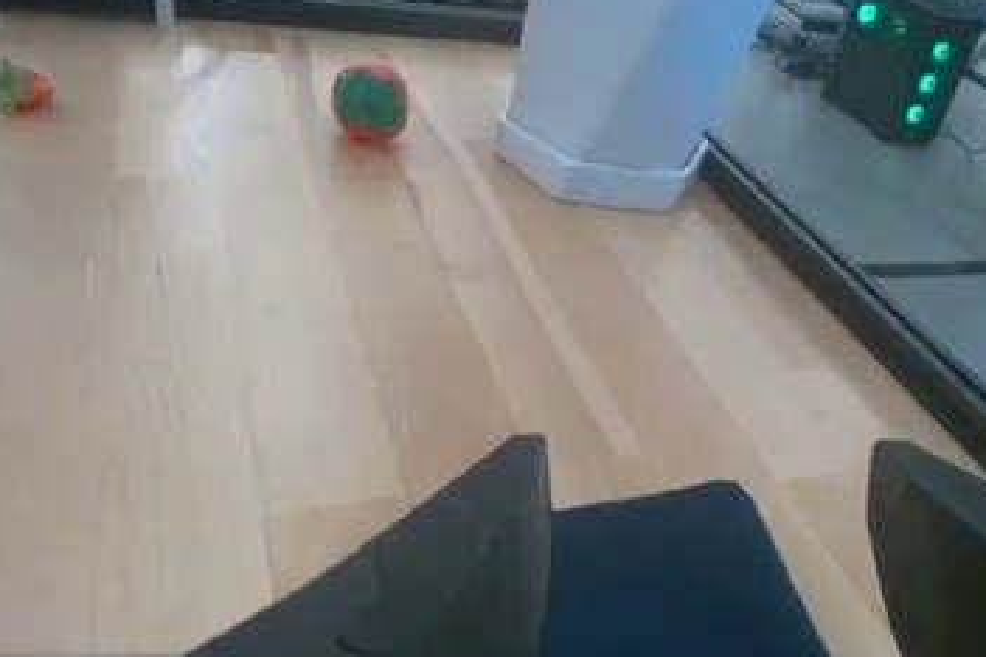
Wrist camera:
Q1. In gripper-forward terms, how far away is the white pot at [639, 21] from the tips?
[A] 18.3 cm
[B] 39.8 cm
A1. B

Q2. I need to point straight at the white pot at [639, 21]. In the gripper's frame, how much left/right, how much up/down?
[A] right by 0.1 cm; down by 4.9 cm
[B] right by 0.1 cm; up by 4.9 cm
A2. B

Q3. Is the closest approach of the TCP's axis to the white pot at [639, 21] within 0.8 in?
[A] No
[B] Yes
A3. A

